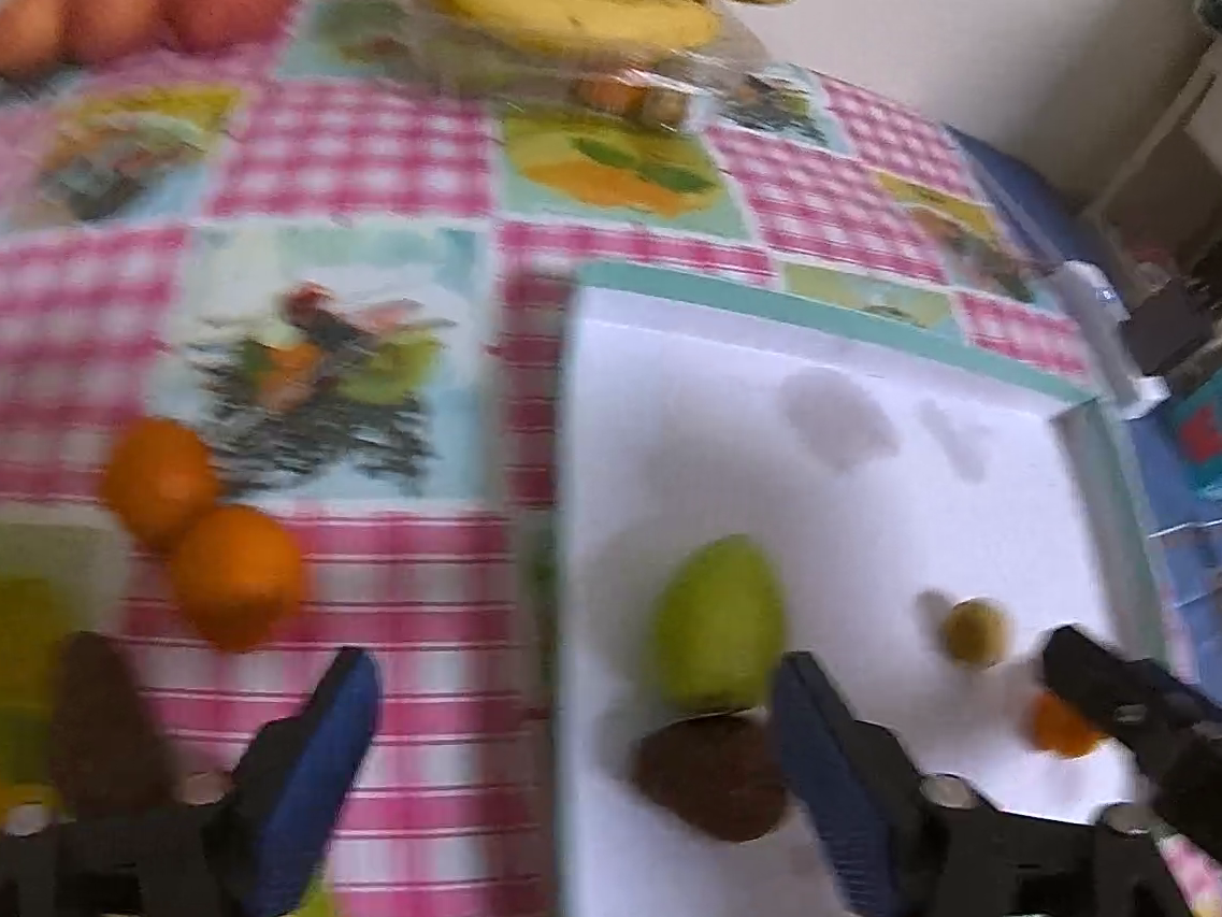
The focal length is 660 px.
Prompt: To be centred horizontally in the shot, must the white tray @ (907, 472) move to the right or to the left?
Response: left

Prompt: Pretend the robot grabs the white tray @ (907, 472) and brings it to the small orange fruit @ (160, 482). Does the gripper carry it left or right in the frame?
Response: left

Prompt: To reach the white tray @ (907, 472), which way would the dark brown fruit @ (709, 773) need to slide across the image, right or left?
Response: right

Prompt: Using the white tray @ (907, 472) as the baseline, is the small orange fruit @ (160, 482) farther from the camera or closer to it?
Response: closer

